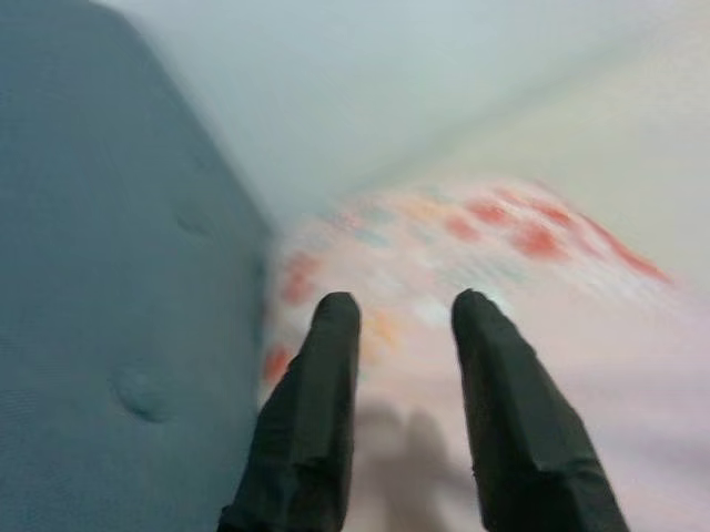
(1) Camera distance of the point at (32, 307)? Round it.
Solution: It's about 16 cm away.
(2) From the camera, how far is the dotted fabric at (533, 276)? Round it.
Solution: Approximately 29 cm.
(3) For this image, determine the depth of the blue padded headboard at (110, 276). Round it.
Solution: It's 22 cm away.
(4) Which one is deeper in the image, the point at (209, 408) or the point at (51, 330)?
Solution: The point at (209, 408) is further.
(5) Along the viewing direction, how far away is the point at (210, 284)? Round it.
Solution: Roughly 34 cm.
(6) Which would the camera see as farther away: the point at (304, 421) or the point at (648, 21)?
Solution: That would be the point at (648, 21).
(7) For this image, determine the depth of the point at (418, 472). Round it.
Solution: The point at (418, 472) sits about 23 cm away.
